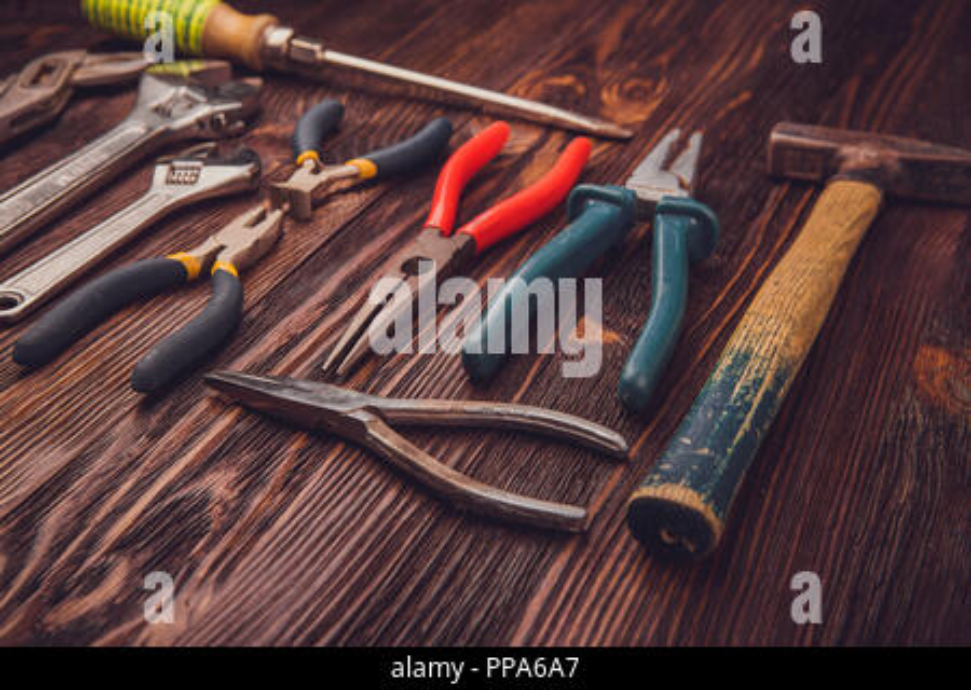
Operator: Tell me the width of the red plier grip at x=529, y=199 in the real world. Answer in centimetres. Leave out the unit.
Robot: 1.4
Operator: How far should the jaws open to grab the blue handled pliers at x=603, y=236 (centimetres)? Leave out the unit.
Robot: 6.7
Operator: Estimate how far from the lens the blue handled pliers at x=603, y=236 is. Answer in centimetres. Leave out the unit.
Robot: 57.1
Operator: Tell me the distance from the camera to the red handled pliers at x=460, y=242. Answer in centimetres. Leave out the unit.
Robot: 58.0
